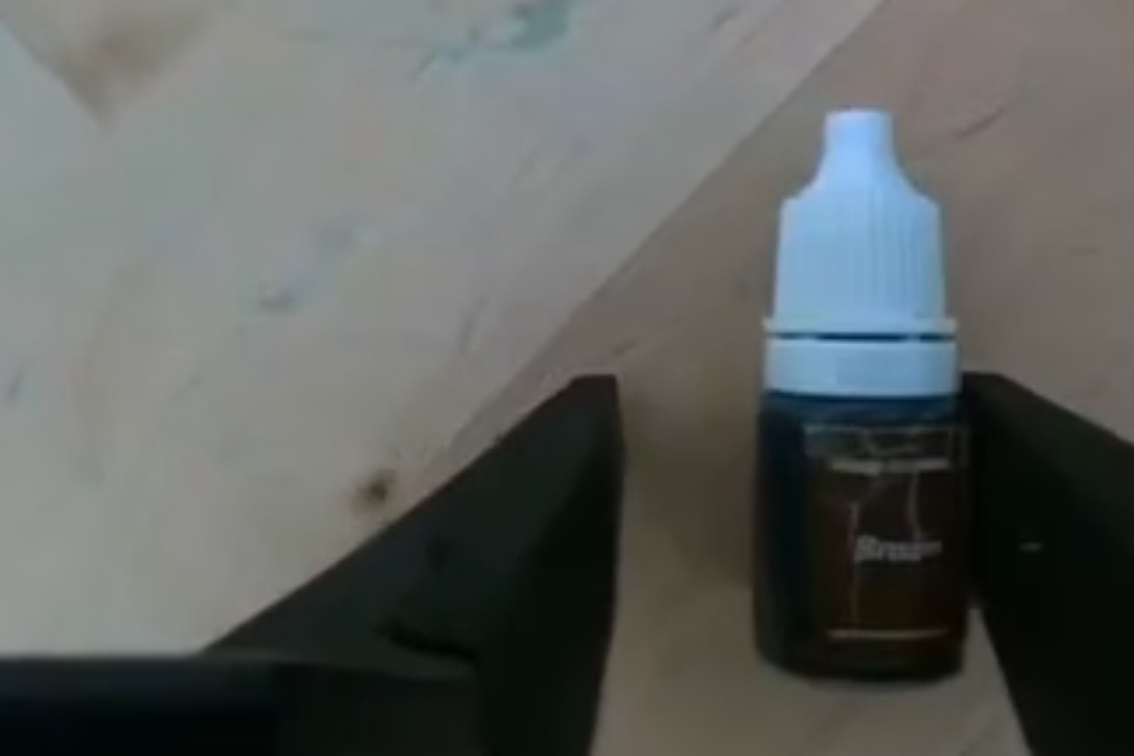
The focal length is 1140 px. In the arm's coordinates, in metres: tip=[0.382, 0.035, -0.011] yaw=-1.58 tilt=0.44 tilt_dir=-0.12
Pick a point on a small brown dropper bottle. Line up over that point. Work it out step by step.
Small brown dropper bottle: pixel (862, 491)
Spot straight below the gripper: (782, 412)
Error right in the picture ≈ 0.005 m
Error up in the picture ≈ -0.006 m
Picture right, in the arm's axes = (cos(yaw), sin(yaw)) = (cos(-1.58), sin(-1.58)) = (-0.009, -1.000)
Picture up, in the arm's axes = (-sin(yaw), cos(yaw)) = (1.000, -0.009)
Move = error right * picture right + error up * picture up = 0.005 * (-0.009, -1.000) + (-0.006) * (1.000, -0.009) = (-0.006, -0.005) m
New position = tip + move = (0.382, 0.035) + (-0.006, -0.005) = (0.376, 0.030) m
Length of the move = sqrt((-0.006)^2 + (-0.005)^2) = 0.008 m
Lined up before moving (within 0.02 m)? 0.008 < 0.02, so yes
